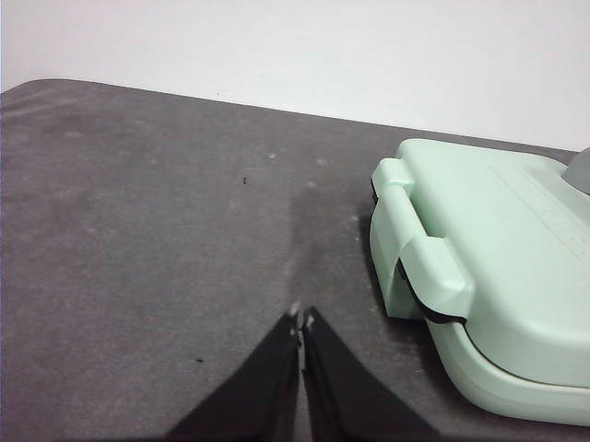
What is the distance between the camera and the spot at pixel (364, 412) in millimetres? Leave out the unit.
71
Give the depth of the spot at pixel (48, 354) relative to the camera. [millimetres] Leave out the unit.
244
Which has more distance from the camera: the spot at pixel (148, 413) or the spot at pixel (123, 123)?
spot at pixel (123, 123)
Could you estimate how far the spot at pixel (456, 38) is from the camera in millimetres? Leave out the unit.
660
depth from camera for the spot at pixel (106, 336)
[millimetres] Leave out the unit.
261
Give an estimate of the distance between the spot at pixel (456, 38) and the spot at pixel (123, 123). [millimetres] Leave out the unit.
514
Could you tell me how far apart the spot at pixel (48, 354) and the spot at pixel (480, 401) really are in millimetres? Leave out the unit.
246
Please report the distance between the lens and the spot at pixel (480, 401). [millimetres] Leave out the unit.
230
